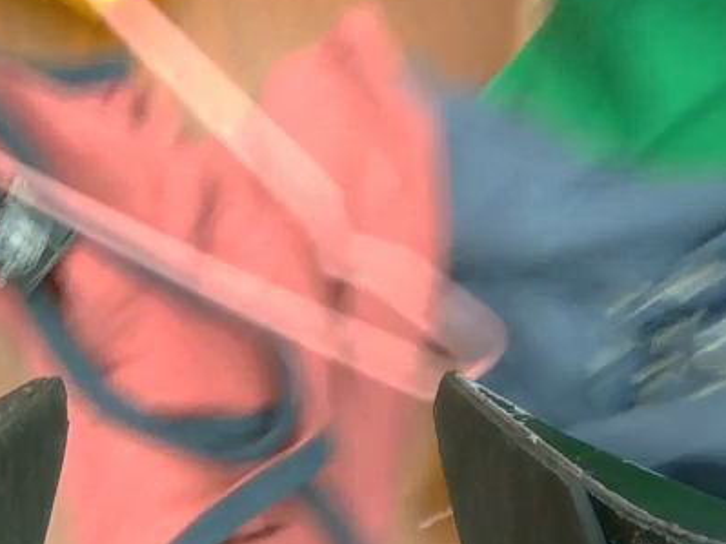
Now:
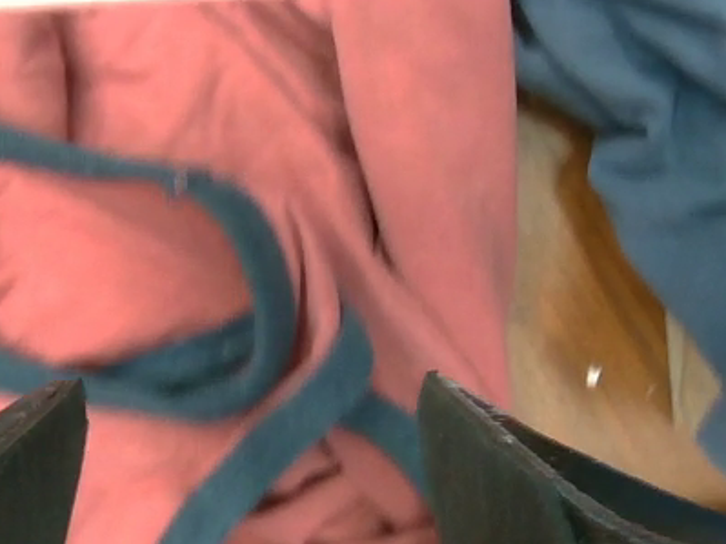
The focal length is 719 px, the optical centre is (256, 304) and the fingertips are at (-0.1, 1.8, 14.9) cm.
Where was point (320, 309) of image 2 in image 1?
[309, 420]
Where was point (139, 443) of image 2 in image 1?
[177, 472]
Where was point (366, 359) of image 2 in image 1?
[327, 453]
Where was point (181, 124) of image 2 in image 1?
[257, 298]
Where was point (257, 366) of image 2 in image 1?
[268, 439]
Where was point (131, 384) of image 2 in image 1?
[189, 433]
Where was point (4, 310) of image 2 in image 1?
[130, 369]
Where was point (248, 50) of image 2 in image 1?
[302, 266]
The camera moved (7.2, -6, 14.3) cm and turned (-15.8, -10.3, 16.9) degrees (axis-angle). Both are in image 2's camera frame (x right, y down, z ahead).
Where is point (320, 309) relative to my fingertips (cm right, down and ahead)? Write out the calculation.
Match in image 1: (309, 420)
Lens distortion: small
Without the rotation = (309, 420) rotated by (15.8, 10.3, -16.9) degrees = (444, 183)
Shift in y = 183 - 309 = -126 px
Pixels from centre = 183 - 304 = -121 px
Depth = (focal length × move down - pixels from centre × move ahead) / shift = (719 × (-6) - (-121) × 14.3) / (-126) = (-4314 - (-1730.3)) / (-126) = -2583.7 / (-126) = 20.5 cm
Right of the camera = (x - centre x) × depth / focal length = (320 - 256) × 20.5 / 719 = 1.8 cm
Down from the camera = (y - centre y) × depth / focal length = (309 - 304) × 20.5 / 719 = 0.1 cm
Offset = (right, down, depth) - fingertips = (1.8, 0.1, 20.5) - (-0.1, 1.8, 14.9) = (1.9, -1.7, 5.6) cm
Between the fingers? no
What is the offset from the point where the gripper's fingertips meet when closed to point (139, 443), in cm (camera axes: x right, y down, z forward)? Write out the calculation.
Match in image 1: (177, 472)
Lens distortion: small
Without the rotation = (177, 472) rotated by (15.8, 10.3, -16.9) degrees = (328, 269)
Shift in x = 328 - 139 = 189 px
Pixels from centre = 328 - 256 = 72 px
Depth = (focal length × move right - pixels from centre × move ahead) / shift = (719 × 7.2 - 72 × 14.3) / 189 = (5176.8 - 1029.6) / 189 = 4147.2 / 189 = 21.9 cm
Right of the camera = (x - centre x) × depth / focal length = (139 - 256) × 21.9 / 719 = -3.6 cm
Down from the camera = (y - centre y) × depth / focal length = (443 - 304) × 21.9 / 719 = 4.2 cm
Offset = (right, down, depth) - fingertips = (-3.6, 4.2, 21.9) - (-0.1, 1.8, 14.9) = (-3.5, 2.4, 7.0) cm
Between the fingers? no
